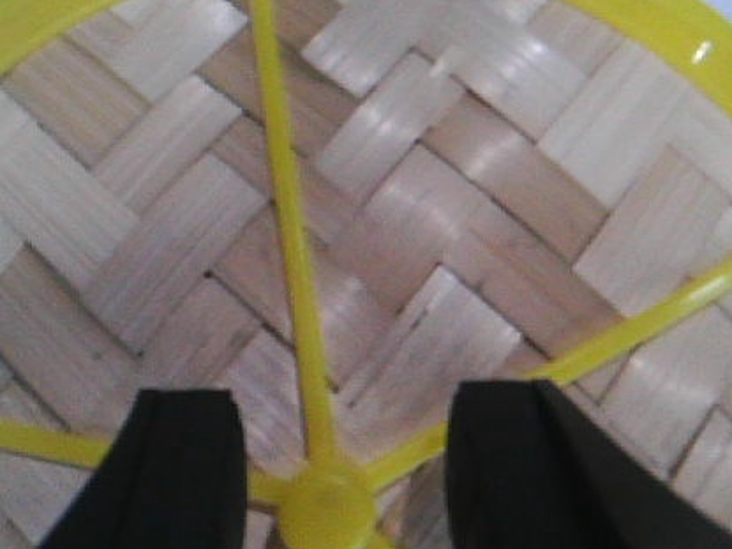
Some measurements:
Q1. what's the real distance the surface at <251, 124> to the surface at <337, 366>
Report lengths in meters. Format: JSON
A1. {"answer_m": 0.057}

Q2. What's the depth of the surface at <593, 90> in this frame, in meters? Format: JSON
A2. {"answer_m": 0.199}

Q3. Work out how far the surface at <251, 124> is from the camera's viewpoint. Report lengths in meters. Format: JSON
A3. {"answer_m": 0.191}

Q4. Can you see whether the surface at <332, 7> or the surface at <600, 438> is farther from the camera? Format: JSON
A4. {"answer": "surface at <332, 7>"}

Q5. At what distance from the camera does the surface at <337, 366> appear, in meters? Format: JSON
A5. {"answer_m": 0.192}

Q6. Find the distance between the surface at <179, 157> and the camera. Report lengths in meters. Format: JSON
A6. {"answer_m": 0.191}

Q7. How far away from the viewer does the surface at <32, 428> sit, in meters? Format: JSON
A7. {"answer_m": 0.184}

